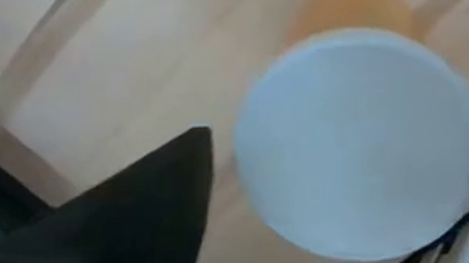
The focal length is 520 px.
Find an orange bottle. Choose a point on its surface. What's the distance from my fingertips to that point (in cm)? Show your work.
Where the fingertips would meet: pixel (336, 147), depth ≈ 11.0 cm
Orange bottle: pixel (362, 141), depth ≈ 8.5 cm
Forward = object depth − fingertip depth = 8.5 − 11.0 = -2.5 cm
Right of the fingertips ≈ 0.2 cm
Down from the fingertips ≈ -0.5 cm
Total distance = √(forward² + right² + down²) = √((-2.5)² + 0.2² + (-0.5)²) = 2.6 cm
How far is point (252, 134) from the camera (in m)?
0.09
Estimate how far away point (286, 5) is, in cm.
15.1
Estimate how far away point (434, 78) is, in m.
0.08
